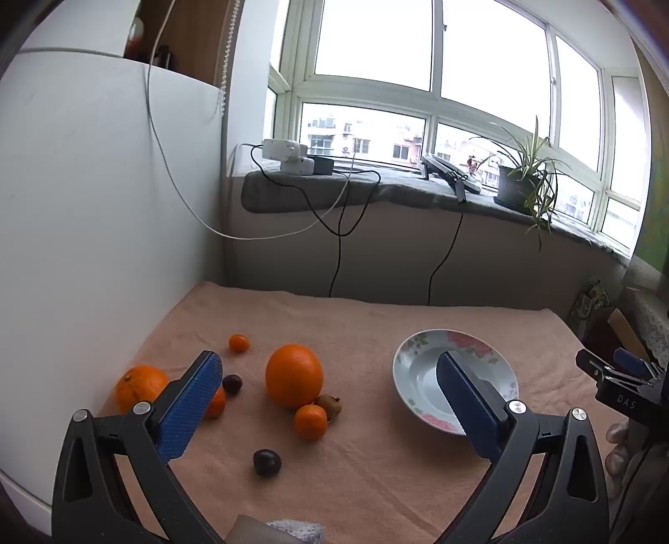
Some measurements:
<question>the big orange at (293, 373) how wide
Reply in plain English.</question>
<answer>Roughly 2.4 inches.</answer>
